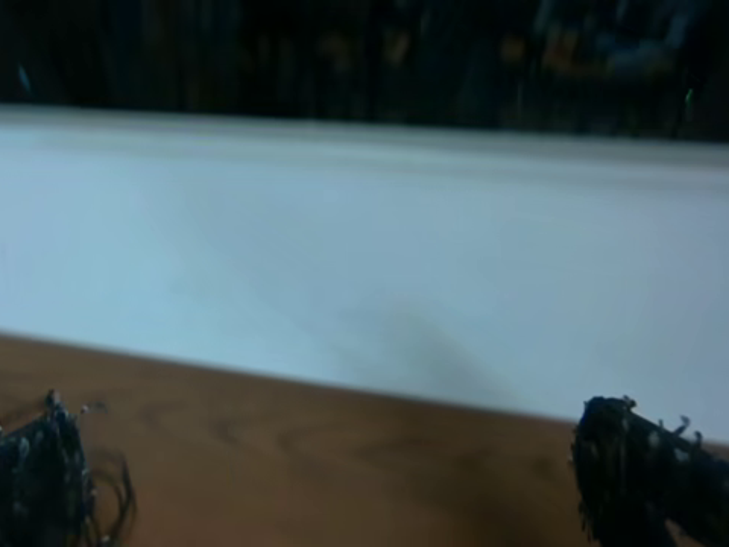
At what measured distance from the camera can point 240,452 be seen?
25.58 inches

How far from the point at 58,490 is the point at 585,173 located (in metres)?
0.534

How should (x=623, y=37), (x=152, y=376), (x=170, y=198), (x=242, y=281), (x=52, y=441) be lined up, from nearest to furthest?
(x=52, y=441) < (x=623, y=37) < (x=170, y=198) < (x=242, y=281) < (x=152, y=376)

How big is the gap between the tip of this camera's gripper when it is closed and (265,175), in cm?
50.5

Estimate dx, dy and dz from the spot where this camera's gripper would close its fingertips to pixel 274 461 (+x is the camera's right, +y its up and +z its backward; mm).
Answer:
(-111, -213, -547)

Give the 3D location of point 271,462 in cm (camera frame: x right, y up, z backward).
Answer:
(-12.3, -24.9, -63.9)

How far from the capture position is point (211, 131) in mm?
563

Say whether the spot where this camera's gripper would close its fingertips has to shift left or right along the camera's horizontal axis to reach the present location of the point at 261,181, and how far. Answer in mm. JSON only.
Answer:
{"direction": "left", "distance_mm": 112}

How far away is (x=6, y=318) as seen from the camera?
762 mm

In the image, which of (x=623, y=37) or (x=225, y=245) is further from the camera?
(x=225, y=245)

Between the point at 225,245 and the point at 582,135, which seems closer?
the point at 582,135

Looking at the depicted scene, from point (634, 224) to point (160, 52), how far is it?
0.564 metres

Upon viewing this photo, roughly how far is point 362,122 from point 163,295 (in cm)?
37.1

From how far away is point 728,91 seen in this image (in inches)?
19.88

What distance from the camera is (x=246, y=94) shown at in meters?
0.576

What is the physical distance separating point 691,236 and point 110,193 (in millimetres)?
670

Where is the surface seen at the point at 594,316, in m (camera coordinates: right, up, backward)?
(0.271, -0.051, -0.610)

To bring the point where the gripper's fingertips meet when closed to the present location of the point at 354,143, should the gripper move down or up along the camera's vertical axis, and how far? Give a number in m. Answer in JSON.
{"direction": "up", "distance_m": 0.177}

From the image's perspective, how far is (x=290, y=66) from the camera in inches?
21.73

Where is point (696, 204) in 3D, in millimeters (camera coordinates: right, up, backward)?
(329, 69, -519)

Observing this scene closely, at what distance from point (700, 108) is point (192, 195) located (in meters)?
0.553

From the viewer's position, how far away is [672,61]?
49.9cm

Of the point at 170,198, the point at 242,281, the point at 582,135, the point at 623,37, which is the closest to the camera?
the point at 623,37

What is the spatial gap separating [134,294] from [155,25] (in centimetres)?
36.2

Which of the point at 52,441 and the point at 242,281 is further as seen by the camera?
the point at 242,281

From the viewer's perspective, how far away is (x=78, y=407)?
0.695 m

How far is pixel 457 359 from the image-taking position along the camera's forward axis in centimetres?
67.8
